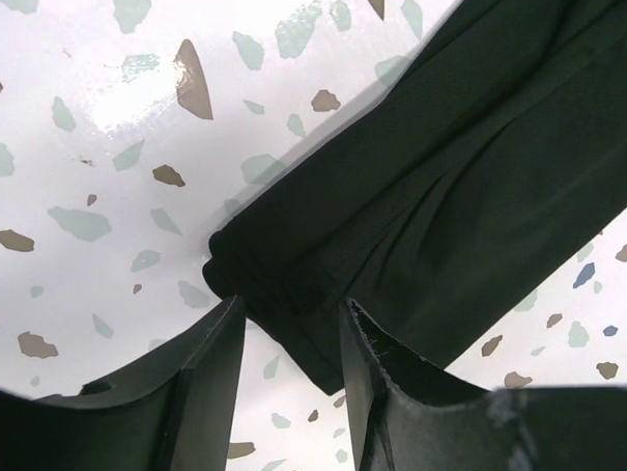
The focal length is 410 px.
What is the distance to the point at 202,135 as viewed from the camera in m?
0.155

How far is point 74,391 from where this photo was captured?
18.8 cm

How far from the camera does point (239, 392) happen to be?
205 millimetres

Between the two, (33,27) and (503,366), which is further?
(503,366)

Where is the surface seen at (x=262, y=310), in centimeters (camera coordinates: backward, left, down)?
(-18.3, 2.3, 3.4)

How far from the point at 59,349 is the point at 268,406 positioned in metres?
0.104

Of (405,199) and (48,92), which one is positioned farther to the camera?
(405,199)

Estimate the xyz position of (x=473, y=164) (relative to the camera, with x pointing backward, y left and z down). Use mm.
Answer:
(-177, -70, -31)

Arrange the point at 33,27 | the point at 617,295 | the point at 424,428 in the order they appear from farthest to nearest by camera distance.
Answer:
the point at 617,295 → the point at 33,27 → the point at 424,428

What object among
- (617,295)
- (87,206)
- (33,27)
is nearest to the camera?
(33,27)

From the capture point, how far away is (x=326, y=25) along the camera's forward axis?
0.147 metres

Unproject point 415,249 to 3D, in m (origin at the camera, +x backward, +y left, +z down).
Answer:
(-0.189, -0.047, 0.007)

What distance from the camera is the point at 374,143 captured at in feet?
0.546

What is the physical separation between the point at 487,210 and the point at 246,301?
0.389 feet

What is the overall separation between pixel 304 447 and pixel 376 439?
0.597 feet

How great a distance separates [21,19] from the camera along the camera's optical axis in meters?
0.131

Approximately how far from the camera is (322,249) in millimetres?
180

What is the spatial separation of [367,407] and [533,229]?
0.519 feet

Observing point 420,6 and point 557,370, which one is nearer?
point 420,6

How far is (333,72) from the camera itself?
154 mm

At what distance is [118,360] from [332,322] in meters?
0.101

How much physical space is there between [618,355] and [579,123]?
15.5 centimetres

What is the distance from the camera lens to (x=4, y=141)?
14.4cm
